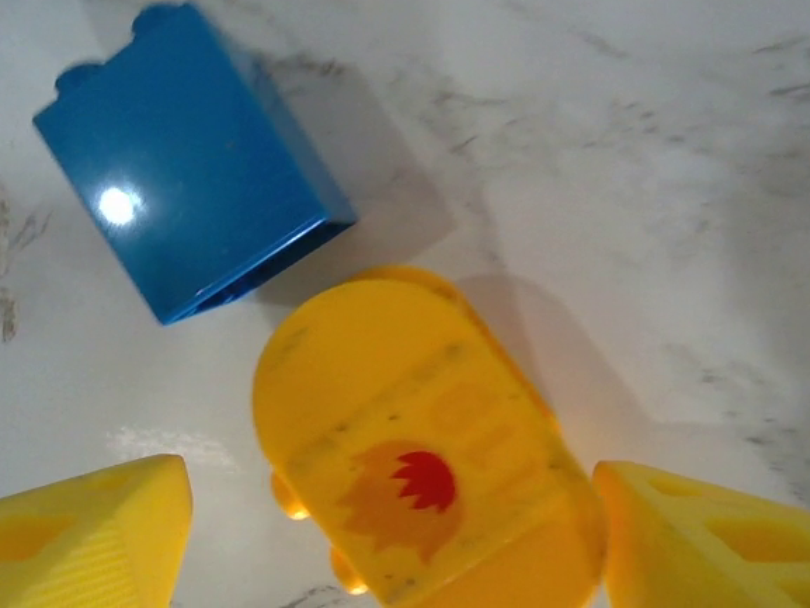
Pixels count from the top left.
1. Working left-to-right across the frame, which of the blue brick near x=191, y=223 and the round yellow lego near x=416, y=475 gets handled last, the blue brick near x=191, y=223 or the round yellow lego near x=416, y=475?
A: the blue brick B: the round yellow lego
B
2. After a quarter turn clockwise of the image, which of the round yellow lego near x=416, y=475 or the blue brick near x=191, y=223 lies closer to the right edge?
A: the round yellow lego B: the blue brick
B
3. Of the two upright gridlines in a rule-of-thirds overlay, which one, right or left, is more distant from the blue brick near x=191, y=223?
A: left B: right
B
